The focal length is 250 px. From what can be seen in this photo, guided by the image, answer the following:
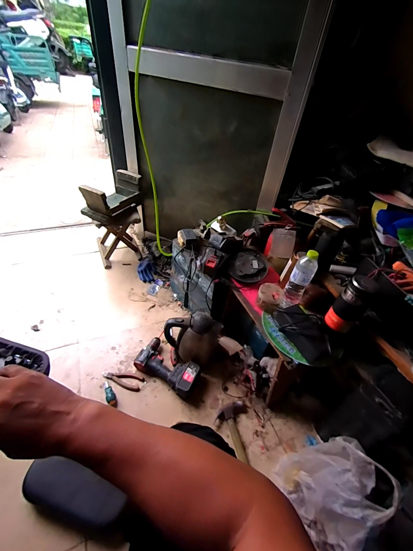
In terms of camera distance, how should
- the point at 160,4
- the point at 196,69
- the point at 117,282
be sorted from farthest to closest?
the point at 117,282
the point at 196,69
the point at 160,4

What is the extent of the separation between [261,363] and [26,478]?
2.626ft

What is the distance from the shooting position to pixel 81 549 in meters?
0.654

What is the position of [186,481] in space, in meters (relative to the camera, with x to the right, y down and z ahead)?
(-0.022, 0.228, 0.277)

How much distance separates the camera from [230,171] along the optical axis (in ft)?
3.874

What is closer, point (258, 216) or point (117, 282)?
point (258, 216)

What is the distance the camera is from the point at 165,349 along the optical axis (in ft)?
3.424

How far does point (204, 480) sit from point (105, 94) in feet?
5.262

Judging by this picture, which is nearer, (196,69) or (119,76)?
(196,69)

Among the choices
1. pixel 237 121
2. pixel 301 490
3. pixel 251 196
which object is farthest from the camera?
pixel 251 196

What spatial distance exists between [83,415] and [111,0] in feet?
4.375

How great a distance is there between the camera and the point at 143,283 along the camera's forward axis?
51.75 inches

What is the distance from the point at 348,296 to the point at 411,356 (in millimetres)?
231

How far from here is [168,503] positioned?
26.9 centimetres

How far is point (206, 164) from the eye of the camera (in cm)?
119.3

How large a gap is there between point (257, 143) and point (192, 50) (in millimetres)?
394

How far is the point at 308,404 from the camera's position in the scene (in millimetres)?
970

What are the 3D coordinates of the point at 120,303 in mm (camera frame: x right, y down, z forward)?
(-414, 134, 1207)

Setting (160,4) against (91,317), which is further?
(91,317)

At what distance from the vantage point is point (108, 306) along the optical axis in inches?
46.80

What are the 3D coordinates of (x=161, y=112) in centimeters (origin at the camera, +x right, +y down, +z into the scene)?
(-18.8, -68.5, 105.7)

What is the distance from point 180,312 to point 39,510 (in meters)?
0.777

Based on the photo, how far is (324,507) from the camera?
612mm
